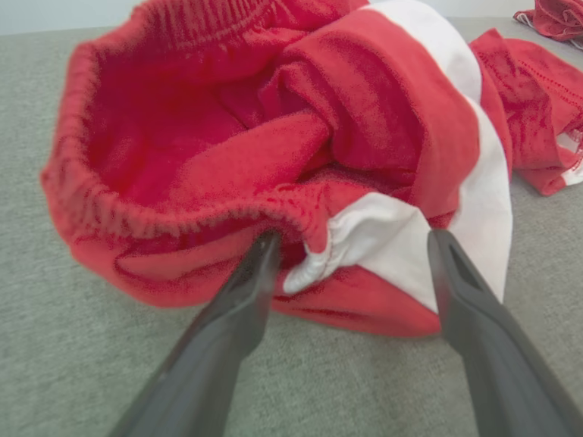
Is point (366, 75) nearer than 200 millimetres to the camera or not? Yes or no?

yes

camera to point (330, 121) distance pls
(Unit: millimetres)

126 millimetres

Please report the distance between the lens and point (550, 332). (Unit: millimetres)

133 millimetres

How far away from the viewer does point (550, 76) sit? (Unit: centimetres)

17.8 centimetres

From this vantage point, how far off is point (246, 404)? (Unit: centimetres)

11.5 centimetres

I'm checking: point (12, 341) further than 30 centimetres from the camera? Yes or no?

no

